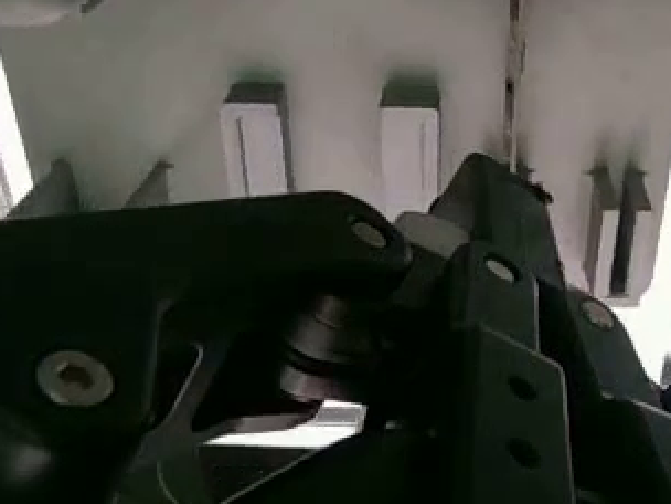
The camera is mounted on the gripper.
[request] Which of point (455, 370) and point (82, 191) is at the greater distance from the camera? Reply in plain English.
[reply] Of the pair point (455, 370) and point (82, 191), the one farther out is point (82, 191).
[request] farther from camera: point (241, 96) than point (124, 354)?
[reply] Yes
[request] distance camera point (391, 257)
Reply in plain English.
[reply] Looking through the camera, point (391, 257) is about 116 millimeters away.
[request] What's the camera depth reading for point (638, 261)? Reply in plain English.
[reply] The z-distance from the camera to point (638, 261) is 259 millimeters.
